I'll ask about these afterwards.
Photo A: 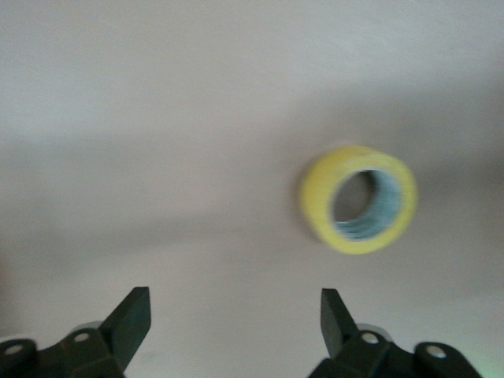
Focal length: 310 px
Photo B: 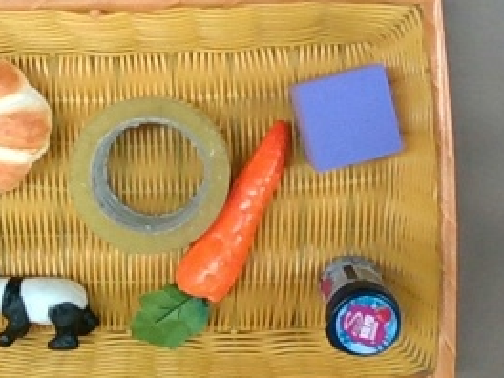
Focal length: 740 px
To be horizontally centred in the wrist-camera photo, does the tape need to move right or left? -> right
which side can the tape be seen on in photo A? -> right
